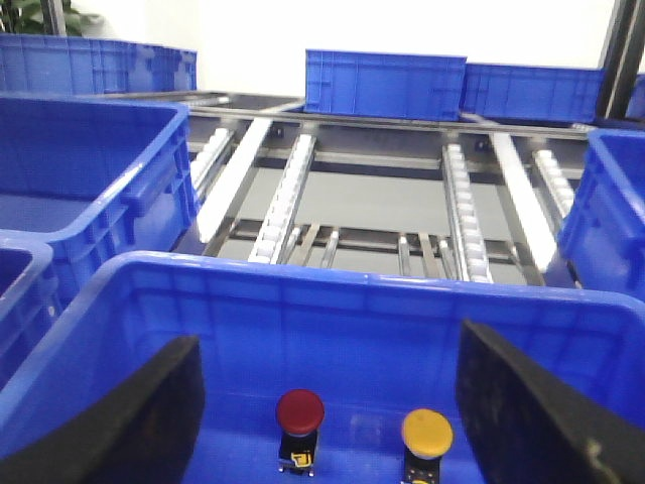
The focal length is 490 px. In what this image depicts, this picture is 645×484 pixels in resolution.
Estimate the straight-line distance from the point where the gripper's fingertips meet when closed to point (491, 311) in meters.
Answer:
0.30

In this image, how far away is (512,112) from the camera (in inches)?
60.40

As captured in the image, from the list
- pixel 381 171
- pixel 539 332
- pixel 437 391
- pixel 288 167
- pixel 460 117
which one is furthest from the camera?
pixel 460 117

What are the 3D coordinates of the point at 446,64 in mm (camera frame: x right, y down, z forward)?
(302, -419, 1242)

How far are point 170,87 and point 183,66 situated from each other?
4.71 inches

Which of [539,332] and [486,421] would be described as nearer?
[486,421]

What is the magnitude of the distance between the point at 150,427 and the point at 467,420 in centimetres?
6.8

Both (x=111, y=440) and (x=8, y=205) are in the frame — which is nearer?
(x=111, y=440)

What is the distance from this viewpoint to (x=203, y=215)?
2.372 ft

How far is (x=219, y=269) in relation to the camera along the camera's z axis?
0.40 metres

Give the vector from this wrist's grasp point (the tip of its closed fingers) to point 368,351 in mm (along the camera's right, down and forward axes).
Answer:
(36, 72, 310)

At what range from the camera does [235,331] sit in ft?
1.42

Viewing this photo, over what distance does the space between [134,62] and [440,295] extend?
53.22 inches

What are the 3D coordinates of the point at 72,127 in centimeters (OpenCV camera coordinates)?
(-35.5, -14.5, 69.6)

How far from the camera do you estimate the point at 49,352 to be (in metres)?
0.33

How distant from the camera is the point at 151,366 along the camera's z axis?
97 millimetres

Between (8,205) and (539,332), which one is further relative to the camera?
(8,205)

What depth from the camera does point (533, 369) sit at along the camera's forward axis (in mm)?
92

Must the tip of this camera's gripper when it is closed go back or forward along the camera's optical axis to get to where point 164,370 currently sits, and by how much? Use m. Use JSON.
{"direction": "back", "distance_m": 0.023}

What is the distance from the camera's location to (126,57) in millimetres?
1400

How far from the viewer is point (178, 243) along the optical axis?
0.67 metres

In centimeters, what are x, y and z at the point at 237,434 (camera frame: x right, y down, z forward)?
(-8.0, 18.3, 44.9)

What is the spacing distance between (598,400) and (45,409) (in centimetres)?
41.0

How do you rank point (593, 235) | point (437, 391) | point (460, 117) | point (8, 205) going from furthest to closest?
point (460, 117), point (8, 205), point (593, 235), point (437, 391)

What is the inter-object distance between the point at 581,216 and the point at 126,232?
0.54 metres

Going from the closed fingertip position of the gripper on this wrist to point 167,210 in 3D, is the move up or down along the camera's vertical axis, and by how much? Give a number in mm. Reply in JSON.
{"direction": "up", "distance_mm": 59}

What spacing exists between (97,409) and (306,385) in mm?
398
